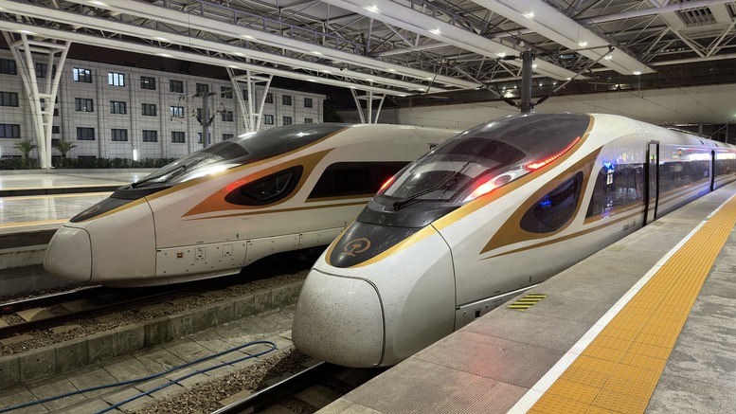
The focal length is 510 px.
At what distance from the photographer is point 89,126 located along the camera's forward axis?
36.9 m

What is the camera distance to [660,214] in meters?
10.1

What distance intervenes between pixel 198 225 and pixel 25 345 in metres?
2.60

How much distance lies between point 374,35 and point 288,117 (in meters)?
24.9

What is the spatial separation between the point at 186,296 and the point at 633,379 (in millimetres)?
6867

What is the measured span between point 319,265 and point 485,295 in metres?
1.66

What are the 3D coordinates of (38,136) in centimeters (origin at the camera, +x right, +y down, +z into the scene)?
(-1861, -396, 2888)

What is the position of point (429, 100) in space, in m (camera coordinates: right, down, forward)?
(5.70, -9.81, 47.29)

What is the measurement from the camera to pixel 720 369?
3.48 metres

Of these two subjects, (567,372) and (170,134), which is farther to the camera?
(170,134)

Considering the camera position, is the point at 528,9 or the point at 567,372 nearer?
the point at 567,372

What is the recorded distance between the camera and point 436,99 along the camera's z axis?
1871 inches

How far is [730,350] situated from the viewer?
3.79m

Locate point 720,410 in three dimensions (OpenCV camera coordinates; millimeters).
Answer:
(2055, 1188, 2977)

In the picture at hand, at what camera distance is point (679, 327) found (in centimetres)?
418

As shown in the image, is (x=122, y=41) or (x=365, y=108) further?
(x=365, y=108)

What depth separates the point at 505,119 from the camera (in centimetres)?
668

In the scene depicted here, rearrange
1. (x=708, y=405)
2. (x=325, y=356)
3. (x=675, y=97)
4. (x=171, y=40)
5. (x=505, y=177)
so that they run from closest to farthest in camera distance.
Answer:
(x=708, y=405) → (x=325, y=356) → (x=505, y=177) → (x=171, y=40) → (x=675, y=97)

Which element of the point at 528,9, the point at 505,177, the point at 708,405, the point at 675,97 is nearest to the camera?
the point at 708,405

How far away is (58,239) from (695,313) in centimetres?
772

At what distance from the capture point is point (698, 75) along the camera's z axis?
33.5 meters

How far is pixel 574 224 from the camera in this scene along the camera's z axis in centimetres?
598

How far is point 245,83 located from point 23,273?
3606cm
